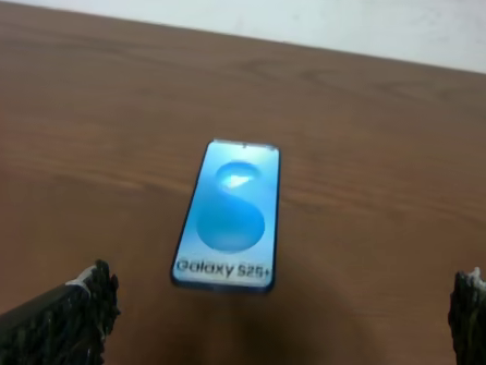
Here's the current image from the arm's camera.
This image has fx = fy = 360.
**Would a 10 cm slot accommodate the phone widthwise? Yes or no?**
yes

**Tell me how far into the scene the phone sits, measured from the camera. [cm]**
Its depth is about 26.3 cm.

